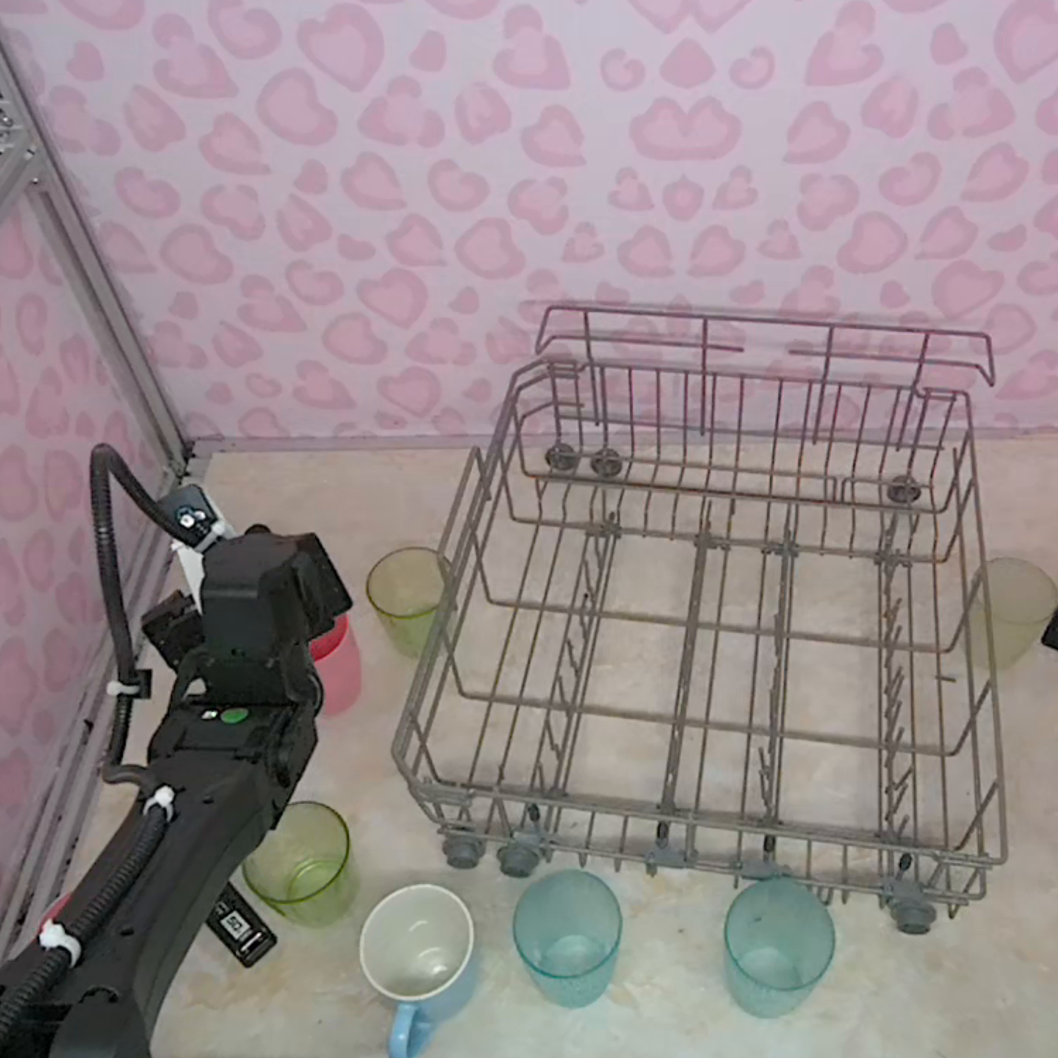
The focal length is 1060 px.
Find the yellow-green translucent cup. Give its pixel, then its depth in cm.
(408, 616), 98.0 cm
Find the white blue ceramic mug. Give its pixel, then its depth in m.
(410, 931), 0.781 m
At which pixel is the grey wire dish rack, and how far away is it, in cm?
(704, 588), 105.2 cm
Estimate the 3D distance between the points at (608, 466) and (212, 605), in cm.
59.0
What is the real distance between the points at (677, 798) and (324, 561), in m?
0.358
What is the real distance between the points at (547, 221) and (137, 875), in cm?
74.0
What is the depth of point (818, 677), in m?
1.031
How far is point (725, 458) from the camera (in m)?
1.170
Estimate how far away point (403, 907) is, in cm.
78.6
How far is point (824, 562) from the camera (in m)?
1.082
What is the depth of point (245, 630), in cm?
63.5
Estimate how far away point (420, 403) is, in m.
1.223
